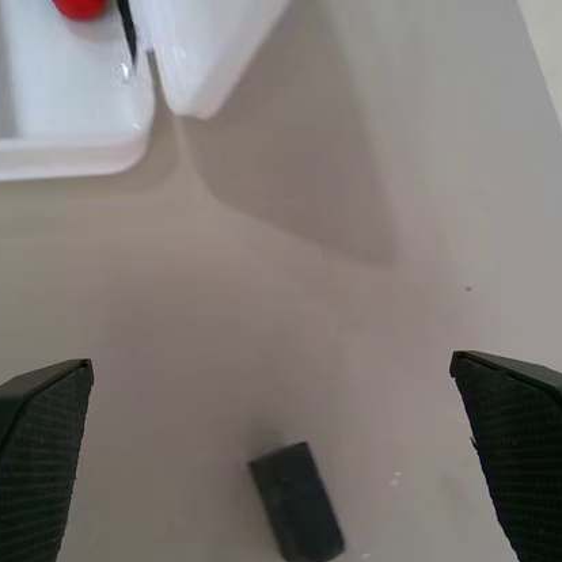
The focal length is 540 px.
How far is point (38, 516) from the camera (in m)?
0.073
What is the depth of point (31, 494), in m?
0.071
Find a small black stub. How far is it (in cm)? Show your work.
Pixel: (287, 478)
Opposite edges: (269, 518), (328, 496)
Apparent size = sqrt((328 - 269)^2 + (518 - 496)^2) = 63 px
True size: about 1.6 cm
Depth = focal length * true size / apparent size = 540 * 1.6 / 63 = 13.7 cm
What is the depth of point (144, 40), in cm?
15.9
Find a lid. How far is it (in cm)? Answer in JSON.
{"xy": [223, 48], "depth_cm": 13.1}
